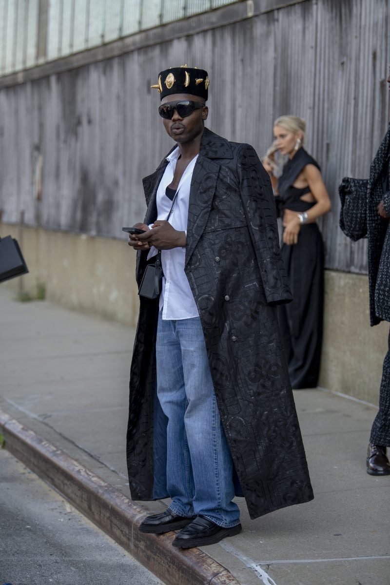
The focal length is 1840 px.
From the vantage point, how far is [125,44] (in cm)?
2056

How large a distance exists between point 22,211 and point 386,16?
1483 cm

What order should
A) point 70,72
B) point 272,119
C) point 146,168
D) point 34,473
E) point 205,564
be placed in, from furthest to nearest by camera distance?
point 70,72 → point 146,168 → point 272,119 → point 34,473 → point 205,564

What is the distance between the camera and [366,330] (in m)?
13.0

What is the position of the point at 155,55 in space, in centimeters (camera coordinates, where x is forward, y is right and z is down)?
(1925, -41, -248)

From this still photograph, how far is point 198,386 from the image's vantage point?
24.7 ft

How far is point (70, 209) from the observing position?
923 inches

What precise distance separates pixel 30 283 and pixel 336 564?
743 inches

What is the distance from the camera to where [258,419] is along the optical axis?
743 cm

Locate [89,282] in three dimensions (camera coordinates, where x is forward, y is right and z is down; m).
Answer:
(22.34, -1.28, -0.12)

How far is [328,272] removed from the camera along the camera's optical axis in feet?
45.6

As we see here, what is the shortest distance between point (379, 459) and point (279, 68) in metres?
5.93

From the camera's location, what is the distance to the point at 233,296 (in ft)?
24.3

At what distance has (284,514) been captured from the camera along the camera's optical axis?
8492mm

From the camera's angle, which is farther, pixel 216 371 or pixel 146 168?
pixel 146 168

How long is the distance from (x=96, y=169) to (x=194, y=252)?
48.2ft

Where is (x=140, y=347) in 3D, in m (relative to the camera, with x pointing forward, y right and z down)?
(8.17, -0.24, 0.25)

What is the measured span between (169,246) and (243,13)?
28.9 ft

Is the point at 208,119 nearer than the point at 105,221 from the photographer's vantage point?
Yes

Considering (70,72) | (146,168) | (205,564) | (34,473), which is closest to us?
(205,564)

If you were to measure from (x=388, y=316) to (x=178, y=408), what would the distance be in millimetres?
1682

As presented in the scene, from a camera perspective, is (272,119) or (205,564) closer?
(205,564)

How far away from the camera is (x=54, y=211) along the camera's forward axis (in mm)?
24469
